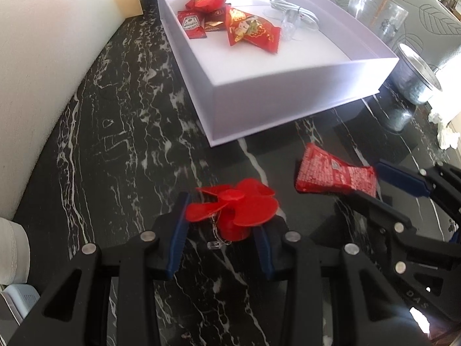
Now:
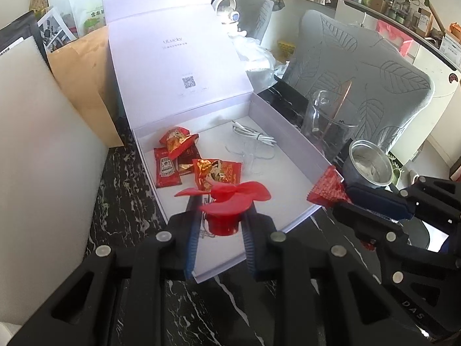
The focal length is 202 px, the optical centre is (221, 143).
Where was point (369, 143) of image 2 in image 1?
[416, 56]
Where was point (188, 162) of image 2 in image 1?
[217, 20]
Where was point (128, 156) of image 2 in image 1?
[146, 22]
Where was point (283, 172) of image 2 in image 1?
[328, 51]
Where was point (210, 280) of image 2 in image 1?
[232, 146]
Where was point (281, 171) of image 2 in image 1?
[325, 49]
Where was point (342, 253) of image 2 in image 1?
on the gripper
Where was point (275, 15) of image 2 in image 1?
out of view
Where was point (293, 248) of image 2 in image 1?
on the gripper
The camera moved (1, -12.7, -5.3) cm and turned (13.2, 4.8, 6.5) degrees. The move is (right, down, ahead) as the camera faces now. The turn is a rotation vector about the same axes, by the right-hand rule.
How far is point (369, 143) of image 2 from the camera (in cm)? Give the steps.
In image 1: (416, 56)
Lens distortion: too large to triangulate
Depth by eye: about 29.0 cm
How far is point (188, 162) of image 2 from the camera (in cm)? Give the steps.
In image 1: (217, 20)
Lens distortion: too large to triangulate
Depth by eye: about 30.4 cm
